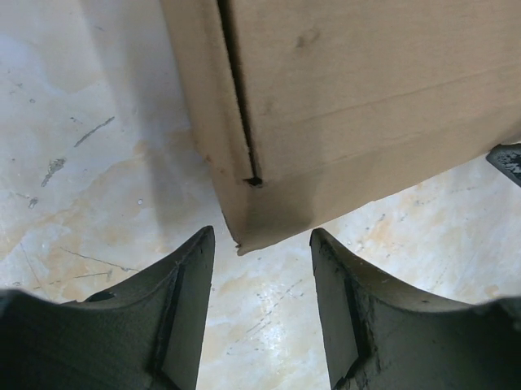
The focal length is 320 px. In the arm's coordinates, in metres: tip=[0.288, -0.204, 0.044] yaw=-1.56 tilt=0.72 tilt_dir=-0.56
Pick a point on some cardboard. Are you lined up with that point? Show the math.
Cardboard: at (330, 105)
Going straight down, the gripper lands at: (244, 216)
Offset right in the image ≈ 0.005 m
Offset up in the image ≈ 0.060 m
Image right, in the arm's axes = (cos(yaw), sin(yaw)) = (cos(-1.56), sin(-1.56)) = (0.011, -1.000)
Image up, in the arm's axes = (-sin(yaw), cos(yaw)) = (1.000, 0.011)
Move = offset right * image right + offset up * image up = 0.005 * (0.011, -1.000) + 0.060 * (1.000, 0.011) = (0.060, -0.004) m
Goal = tip + move = (0.288, -0.204) + (0.060, -0.004) = (0.348, -0.208) m
Length of the move = sqrt(0.060^2 + (-0.004)^2) = 0.060 m
Lined up (within 0.02 m)? 0.060 >= 0.02, so no
